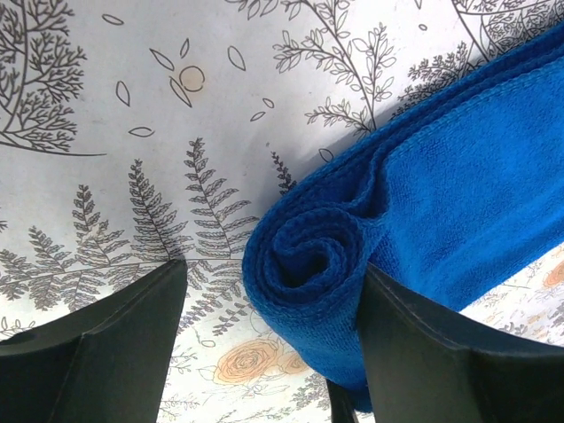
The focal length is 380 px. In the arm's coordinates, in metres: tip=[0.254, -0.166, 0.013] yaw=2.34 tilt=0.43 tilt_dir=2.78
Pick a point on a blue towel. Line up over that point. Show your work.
Blue towel: at (510, 160)
Spot straight below the gripper: (266, 266)
Gap right in the picture: about 0.119 m
Gap up in the picture: about 0.021 m
Picture right, in the arm's axes = (cos(yaw), sin(yaw)) = (cos(2.34), sin(2.34)) = (-0.696, 0.718)
Picture up, in the arm's axes = (-sin(yaw), cos(yaw)) = (-0.718, -0.696)
Move = gap right * picture right + gap up * picture up = 0.119 * (-0.696, 0.718) + 0.021 * (-0.718, -0.696) = (-0.098, 0.071) m
Target = tip + move = (0.254, -0.166) + (-0.098, 0.071) = (0.156, -0.095) m
Distance to move = sqrt((-0.098)^2 + 0.071^2) = 0.121 m
Lined up before the move (within 0.02 m)? 0.121 >= 0.02, so no
